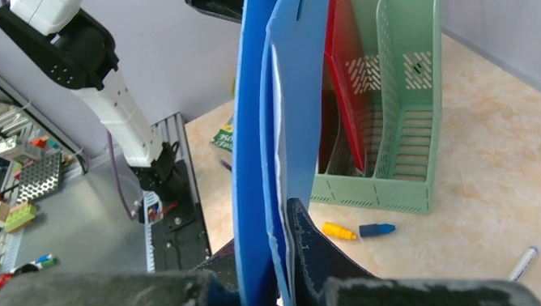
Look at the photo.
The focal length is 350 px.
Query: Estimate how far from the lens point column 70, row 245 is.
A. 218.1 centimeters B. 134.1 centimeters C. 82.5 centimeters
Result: C.
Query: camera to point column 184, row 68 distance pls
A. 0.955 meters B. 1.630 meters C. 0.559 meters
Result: A.
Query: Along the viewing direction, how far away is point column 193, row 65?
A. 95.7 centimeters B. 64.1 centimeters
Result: A.
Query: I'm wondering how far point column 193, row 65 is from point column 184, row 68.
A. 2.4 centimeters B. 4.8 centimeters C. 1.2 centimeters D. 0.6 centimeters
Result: A.
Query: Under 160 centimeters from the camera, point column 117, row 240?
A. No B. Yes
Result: B.
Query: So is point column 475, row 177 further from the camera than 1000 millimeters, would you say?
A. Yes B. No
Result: B.
